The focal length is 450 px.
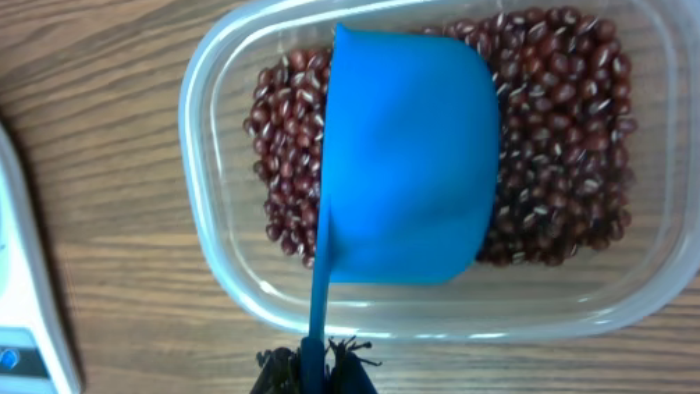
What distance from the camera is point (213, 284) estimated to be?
24.8cm

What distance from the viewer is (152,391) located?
0.27 m

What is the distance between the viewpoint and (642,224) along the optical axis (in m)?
0.20

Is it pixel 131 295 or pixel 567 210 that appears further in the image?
pixel 131 295

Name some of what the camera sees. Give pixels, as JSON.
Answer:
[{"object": "scoop", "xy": [408, 155]}]

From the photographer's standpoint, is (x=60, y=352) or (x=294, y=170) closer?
(x=294, y=170)

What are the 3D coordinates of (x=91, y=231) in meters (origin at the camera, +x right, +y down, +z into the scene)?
(-0.152, 0.020, 0.256)

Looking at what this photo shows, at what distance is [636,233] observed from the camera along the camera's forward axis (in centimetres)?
20.0

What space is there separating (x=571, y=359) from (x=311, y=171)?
15.6cm

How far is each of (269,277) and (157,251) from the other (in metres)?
0.07

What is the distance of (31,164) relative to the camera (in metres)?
0.25

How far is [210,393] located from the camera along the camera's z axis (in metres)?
0.27

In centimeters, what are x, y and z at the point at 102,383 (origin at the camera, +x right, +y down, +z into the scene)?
(-16.1, 12.1, 28.1)

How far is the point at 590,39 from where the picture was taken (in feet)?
0.49

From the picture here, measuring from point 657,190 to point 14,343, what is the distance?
13.91 inches

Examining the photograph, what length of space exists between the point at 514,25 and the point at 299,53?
0.250 feet

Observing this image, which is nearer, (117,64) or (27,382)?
(117,64)

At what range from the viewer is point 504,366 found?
22.6 cm
